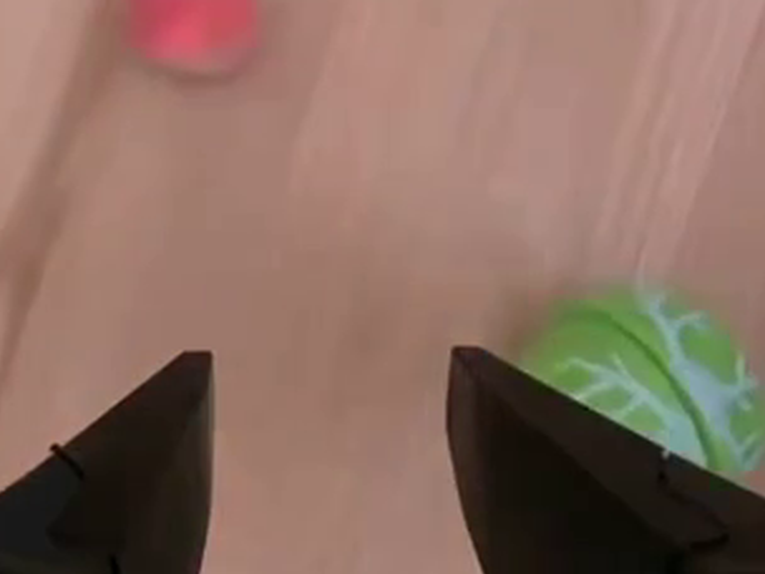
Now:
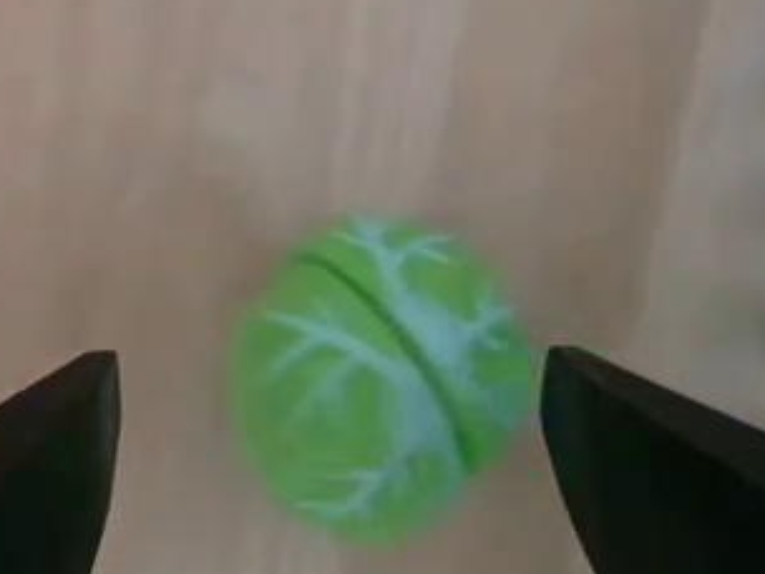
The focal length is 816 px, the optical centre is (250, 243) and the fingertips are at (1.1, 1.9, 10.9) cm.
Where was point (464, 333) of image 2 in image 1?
[725, 394]
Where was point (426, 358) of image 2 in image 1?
[696, 410]
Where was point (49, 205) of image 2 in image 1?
[362, 245]
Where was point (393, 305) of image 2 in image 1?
[673, 366]
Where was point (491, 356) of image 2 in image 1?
[743, 415]
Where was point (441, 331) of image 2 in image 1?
[708, 390]
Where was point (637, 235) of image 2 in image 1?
out of view
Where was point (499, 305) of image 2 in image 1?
[750, 375]
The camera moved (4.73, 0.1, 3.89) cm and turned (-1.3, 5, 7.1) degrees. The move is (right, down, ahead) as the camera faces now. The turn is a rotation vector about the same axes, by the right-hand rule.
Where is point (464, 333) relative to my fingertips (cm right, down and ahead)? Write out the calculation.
In image 1: (725, 394)
Lens distortion: small
With the camera's turn undone = (725, 394) rotated by (1.3, -5, -7.1) degrees = (646, 316)
Disparity in x = 646 - 464 = 182 px
Pixels from centre = 646 - 250 = 396 px
Depth = (focal length * move right - pixels from centre * move ahead) / disparity = (816 * 4.73 - 396 * 3.89) / 182 = (3859.68 - 1540.44) / 182 = 2319.24 / 182 = 12.7 cm
Right of the camera = (x - centre x) * depth / focal length = (464 - 250) * 12.7 / 816 = 3.3 cm
Down from the camera = (y - centre y) * depth / focal length = (333 - 243) * 12.7 / 816 = 1.4 cm
From the fingertips = (right, down, depth) - fingertips = (3.3, 1.4, 12.7) - (1.1, 1.9, 10.9) = (2.2, -0.5, 1.8) cm
Would closing now pinch that exact spot? no
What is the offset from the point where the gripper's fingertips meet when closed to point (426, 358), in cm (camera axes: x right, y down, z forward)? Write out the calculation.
In image 1: (696, 410)
Lens distortion: small
With the camera's turn undone = (696, 410) rotated by (1.3, -5, -7.1) degrees = (621, 335)
Disparity in x = 621 - 426 = 195 px
Pixels from centre = 621 - 250 = 371 px
Depth = (focal length * move right - pixels from centre * move ahead) / disparity = (816 * 4.73 - 371 * 3.89) / 195 = (3859.68 - 1443.19) / 195 = 2416.49 / 195 = 12.4 cm
Right of the camera = (x - centre x) * depth / focal length = (426 - 250) * 12.4 / 816 = 2.7 cm
Down from the camera = (y - centre y) * depth / focal length = (358 - 243) * 12.4 / 816 = 1.7 cm
From the fingertips = (right, down, depth) - fingertips = (2.7, 1.7, 12.4) - (1.1, 1.9, 10.9) = (1.6, -0.2, 1.5) cm
Would closing now pinch that exact spot? maybe
